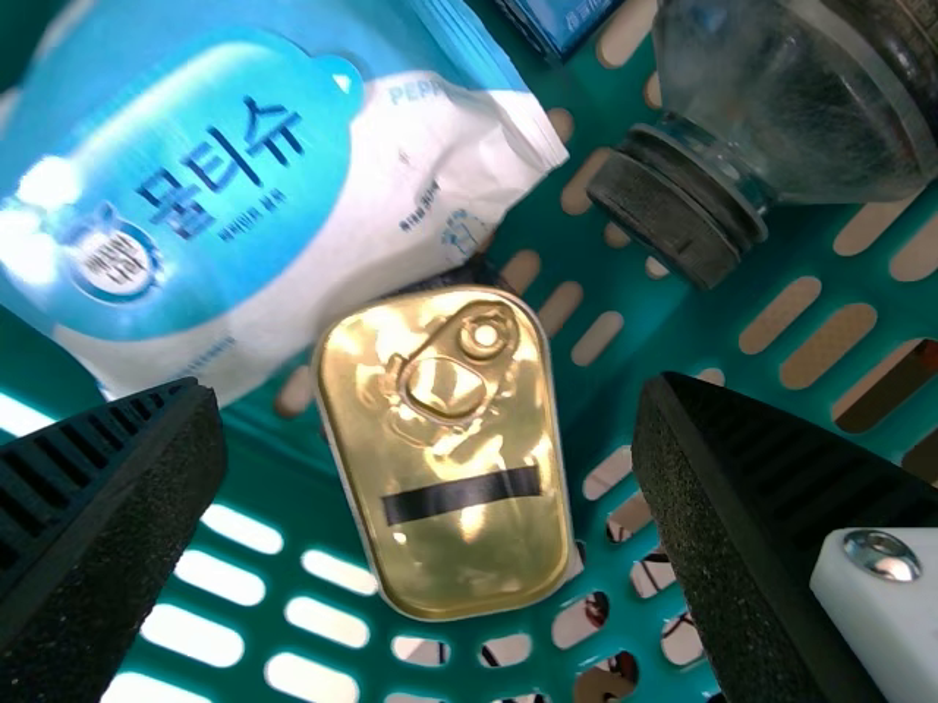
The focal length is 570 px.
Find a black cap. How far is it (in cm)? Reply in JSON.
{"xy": [652, 186], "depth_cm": 12.5}
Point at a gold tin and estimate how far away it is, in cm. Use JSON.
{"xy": [437, 387], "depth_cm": 13.9}
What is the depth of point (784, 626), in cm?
6.2
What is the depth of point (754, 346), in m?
0.153
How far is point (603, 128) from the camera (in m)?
0.163
